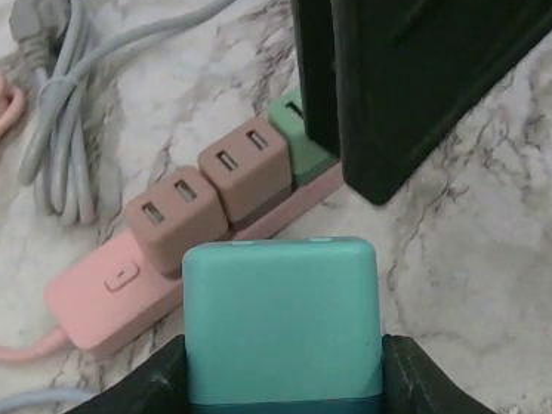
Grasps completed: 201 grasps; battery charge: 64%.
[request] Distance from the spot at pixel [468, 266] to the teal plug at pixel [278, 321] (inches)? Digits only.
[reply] 9.7
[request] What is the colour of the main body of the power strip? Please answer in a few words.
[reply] Light pink
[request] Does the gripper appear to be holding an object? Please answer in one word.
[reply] Yes
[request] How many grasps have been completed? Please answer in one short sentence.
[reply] A total of 201 grasps have been completed.
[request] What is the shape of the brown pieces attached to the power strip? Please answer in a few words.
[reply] Cube-like with rounded edges
